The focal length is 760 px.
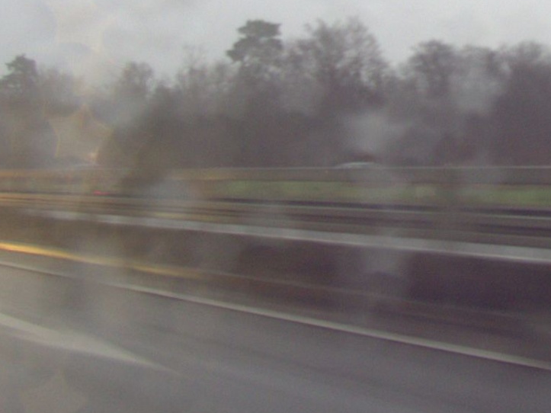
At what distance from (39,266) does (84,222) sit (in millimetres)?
5199

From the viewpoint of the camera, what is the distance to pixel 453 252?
10131 millimetres

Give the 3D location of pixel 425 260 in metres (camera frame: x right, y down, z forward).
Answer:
(1.97, 0.70, 9.88)

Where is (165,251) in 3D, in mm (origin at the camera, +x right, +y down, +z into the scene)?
(-1520, 616, 11648)

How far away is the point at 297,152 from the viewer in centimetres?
7415

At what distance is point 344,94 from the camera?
72692 mm

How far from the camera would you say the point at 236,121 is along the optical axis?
7850cm

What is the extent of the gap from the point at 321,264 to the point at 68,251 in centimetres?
578

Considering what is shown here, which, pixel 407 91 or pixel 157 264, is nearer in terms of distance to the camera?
pixel 157 264

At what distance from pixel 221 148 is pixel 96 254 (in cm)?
6599

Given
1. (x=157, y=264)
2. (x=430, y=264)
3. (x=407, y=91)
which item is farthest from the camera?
(x=407, y=91)

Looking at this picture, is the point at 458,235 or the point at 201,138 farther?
the point at 201,138

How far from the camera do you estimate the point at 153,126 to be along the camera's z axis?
8327 centimetres

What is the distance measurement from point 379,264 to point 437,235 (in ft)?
2.61

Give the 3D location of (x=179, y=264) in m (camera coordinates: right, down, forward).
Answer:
(-1.28, 0.77, 11.22)

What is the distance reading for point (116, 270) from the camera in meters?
12.0

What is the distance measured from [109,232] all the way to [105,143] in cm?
7029

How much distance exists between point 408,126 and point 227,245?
59.1 m

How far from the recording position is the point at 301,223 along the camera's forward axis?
33.8 ft

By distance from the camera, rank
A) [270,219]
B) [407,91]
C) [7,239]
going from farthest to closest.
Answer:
1. [407,91]
2. [7,239]
3. [270,219]

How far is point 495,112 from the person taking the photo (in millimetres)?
68545

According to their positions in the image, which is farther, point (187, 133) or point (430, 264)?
point (187, 133)

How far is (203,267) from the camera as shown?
10.7 m
